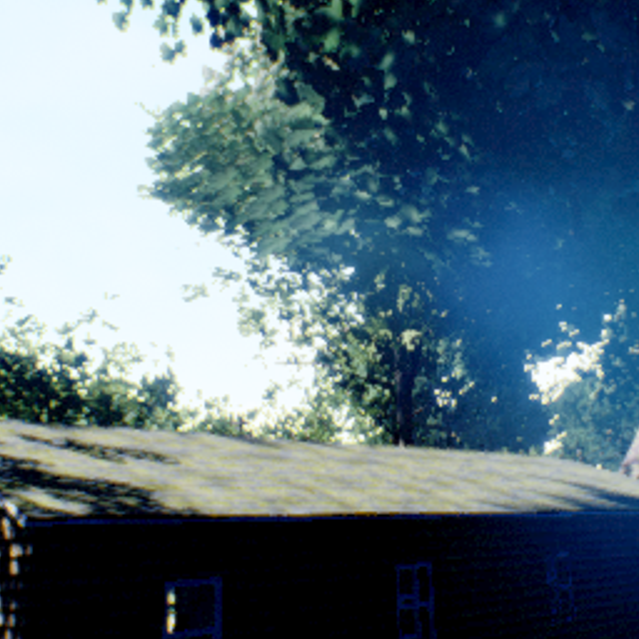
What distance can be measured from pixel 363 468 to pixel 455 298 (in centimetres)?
501

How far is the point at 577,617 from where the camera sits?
19.5m

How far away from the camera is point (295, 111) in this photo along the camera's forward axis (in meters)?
10.4

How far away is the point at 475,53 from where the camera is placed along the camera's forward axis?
396 inches

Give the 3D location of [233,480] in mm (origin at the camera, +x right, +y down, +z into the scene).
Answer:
(-1455, 2892, 15197)

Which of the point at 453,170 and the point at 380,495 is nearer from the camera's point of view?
the point at 453,170

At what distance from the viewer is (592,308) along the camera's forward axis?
26.8 metres

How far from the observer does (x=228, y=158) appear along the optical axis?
642 inches

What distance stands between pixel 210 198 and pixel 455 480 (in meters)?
8.88

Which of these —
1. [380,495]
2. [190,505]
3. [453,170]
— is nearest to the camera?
[453,170]

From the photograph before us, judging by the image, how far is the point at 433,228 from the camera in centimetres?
1023

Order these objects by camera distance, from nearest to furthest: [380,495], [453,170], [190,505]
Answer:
[453,170] < [190,505] < [380,495]

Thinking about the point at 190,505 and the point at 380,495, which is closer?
the point at 190,505

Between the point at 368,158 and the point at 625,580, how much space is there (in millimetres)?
16343

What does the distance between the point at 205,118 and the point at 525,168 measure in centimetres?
938

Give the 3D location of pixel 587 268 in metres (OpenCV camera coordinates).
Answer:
(6.14, -1.18, 17.40)

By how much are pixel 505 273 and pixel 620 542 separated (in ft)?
31.7

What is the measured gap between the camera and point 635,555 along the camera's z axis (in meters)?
21.7

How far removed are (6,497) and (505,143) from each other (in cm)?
813

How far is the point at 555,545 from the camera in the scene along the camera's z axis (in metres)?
19.6

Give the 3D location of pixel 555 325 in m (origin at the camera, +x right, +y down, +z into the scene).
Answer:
(6.94, 0.15, 22.55)

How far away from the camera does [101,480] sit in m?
13.5
